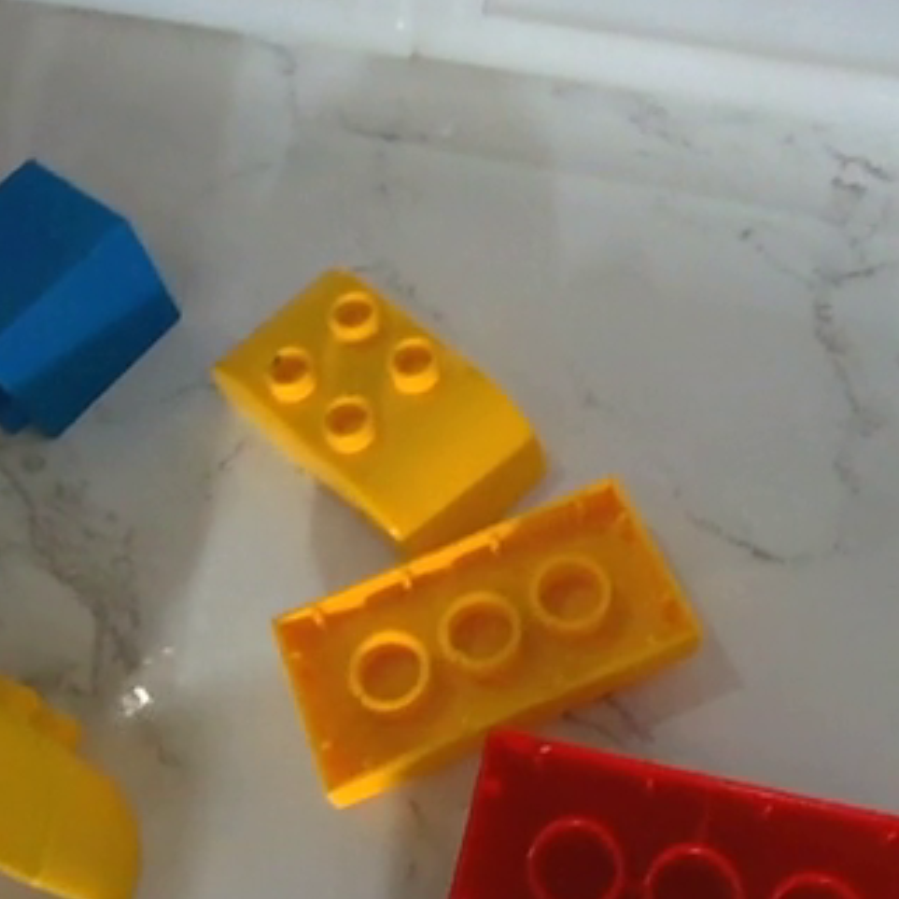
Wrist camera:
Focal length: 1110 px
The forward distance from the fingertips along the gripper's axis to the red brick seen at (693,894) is 3.9 cm.
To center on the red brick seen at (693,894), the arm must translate right.
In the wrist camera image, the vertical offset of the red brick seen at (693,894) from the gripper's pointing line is 4.8 cm down.
